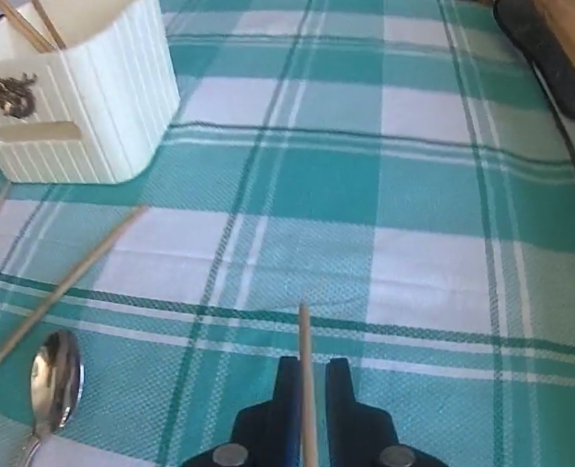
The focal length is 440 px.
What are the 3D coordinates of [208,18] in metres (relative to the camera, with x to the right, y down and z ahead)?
(-0.105, -0.280, 0.520)

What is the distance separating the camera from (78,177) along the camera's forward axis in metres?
0.331

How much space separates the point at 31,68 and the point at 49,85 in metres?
0.019

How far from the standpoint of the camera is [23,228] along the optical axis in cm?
31.4

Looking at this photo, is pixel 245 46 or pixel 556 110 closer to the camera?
pixel 556 110

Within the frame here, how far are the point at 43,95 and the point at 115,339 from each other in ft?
0.577

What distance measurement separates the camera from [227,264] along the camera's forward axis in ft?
0.930

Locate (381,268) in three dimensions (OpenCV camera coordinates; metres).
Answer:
(0.059, 0.022, 0.273)

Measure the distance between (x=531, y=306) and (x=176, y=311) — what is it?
8.87 inches

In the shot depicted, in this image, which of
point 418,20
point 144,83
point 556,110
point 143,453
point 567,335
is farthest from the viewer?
point 418,20

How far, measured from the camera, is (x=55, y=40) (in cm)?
33.2

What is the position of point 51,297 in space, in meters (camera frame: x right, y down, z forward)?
(-0.163, 0.042, 0.269)

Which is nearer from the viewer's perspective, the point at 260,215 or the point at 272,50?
the point at 260,215

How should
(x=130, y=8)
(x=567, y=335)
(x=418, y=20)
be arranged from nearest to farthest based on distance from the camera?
(x=567, y=335) → (x=130, y=8) → (x=418, y=20)

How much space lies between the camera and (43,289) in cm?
27.7

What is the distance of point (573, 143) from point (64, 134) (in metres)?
0.419

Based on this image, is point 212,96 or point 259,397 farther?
point 212,96

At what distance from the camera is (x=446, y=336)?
241mm

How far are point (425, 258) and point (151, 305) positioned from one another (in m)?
0.179

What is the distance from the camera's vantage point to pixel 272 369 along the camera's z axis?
0.238 m

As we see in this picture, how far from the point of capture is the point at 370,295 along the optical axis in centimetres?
26.2

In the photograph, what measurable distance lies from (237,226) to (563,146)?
0.978 ft

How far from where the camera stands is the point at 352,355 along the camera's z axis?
23.8cm
